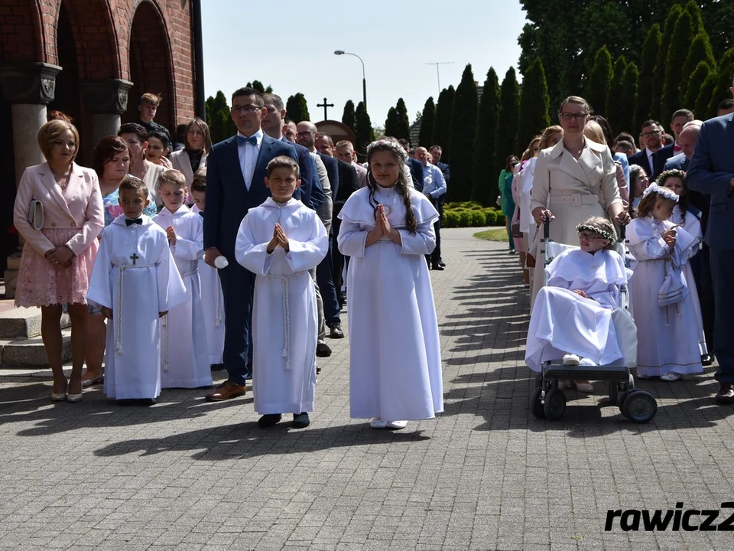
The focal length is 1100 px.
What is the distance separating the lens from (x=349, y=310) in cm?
736

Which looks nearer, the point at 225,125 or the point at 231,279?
the point at 231,279

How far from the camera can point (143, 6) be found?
15.9m

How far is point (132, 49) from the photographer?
16598 millimetres

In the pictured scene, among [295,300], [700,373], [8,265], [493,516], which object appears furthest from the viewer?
[8,265]

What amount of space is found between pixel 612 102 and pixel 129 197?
27.8 metres

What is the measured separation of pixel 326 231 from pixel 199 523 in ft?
9.26

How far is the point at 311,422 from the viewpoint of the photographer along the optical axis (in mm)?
7520

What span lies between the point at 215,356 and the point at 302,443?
3.22m

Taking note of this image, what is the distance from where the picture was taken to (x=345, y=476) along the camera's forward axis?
601cm

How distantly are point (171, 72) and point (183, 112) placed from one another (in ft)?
2.41

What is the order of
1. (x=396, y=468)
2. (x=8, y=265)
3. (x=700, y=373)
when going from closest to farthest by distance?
(x=396, y=468), (x=700, y=373), (x=8, y=265)

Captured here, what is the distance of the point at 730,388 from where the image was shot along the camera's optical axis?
783cm

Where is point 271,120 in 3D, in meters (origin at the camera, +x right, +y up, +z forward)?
(-0.88, 1.42, 10.17)

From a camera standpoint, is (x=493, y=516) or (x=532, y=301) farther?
(x=532, y=301)

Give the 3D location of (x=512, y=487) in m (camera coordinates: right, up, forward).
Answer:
(0.76, -1.10, 5.73)

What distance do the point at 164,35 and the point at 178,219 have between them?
25.6ft

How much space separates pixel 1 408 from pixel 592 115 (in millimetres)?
6608

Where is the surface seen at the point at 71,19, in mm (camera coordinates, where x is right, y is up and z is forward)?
(-3825, 3311, 14370)

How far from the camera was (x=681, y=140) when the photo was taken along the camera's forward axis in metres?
9.96

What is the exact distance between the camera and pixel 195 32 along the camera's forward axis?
17600 mm

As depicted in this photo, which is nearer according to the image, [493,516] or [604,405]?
[493,516]

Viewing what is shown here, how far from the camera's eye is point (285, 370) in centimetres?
731
